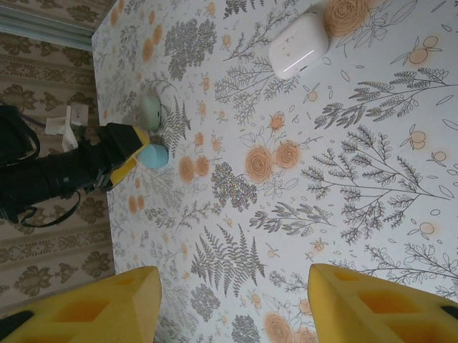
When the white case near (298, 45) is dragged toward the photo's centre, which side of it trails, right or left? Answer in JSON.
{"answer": "right"}

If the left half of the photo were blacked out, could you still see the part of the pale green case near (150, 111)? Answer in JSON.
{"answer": "no"}

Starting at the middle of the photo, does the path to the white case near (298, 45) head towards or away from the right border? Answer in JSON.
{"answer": "towards"}

